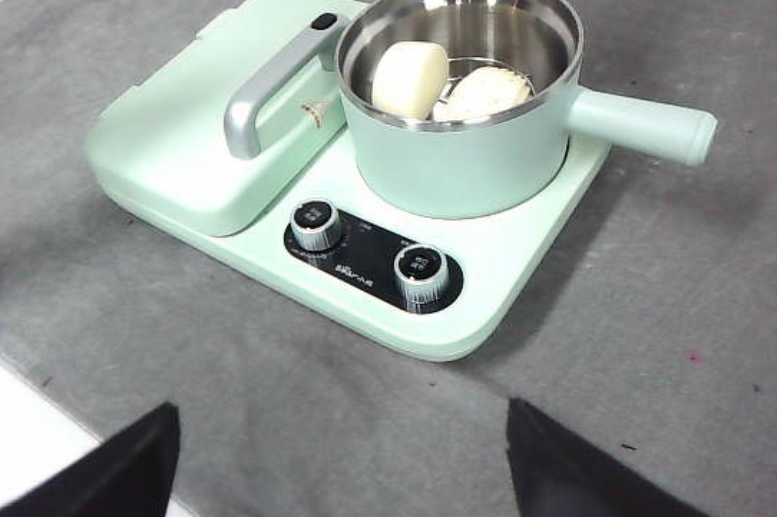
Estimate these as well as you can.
> fingertips to the smooth bun at (407,79), full move in tool frame pls
Roughly is fine.
Roughly 5 cm to the right, 3 cm up and 35 cm forward.
> State the lateral offset of the ridged bun at (489,93) with respect to the gripper tips. Roughly is fine.
Estimate: 10 cm to the right.
